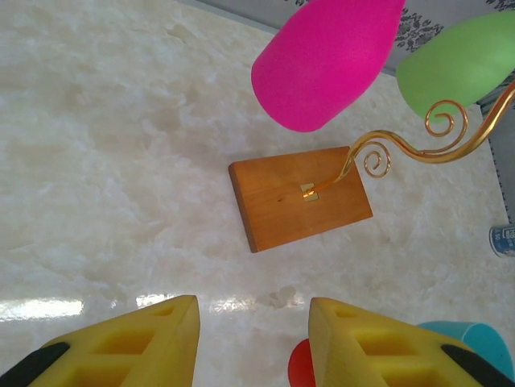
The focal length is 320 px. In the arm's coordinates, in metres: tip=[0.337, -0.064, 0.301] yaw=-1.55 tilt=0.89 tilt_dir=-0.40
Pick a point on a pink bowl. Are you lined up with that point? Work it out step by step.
Pink bowl: at (326, 60)
Going straight down, the gripper lands at: (133, 306)
Offset right in the picture ≈ 0.072 m
Offset up in the picture ≈ 0.154 m
Picture right, in the arm's axes = (cos(yaw), sin(yaw)) = (cos(-1.55), sin(-1.55)) = (0.021, -1.000)
Picture up, in the arm's axes = (-sin(yaw), cos(yaw)) = (1.000, 0.021)
Move = offset right × picture right + offset up × picture up = 0.072 × (0.021, -1.000) + 0.154 × (1.000, 0.021) = (0.156, -0.069) m
New position = tip + move = (0.337, -0.064) + (0.156, -0.069) = (0.493, -0.133) m
Length of the move = √(0.156² + (-0.069)²) = 0.171 m
Lined up (within 0.02 m)? 0.171 ≥ 0.02, so no
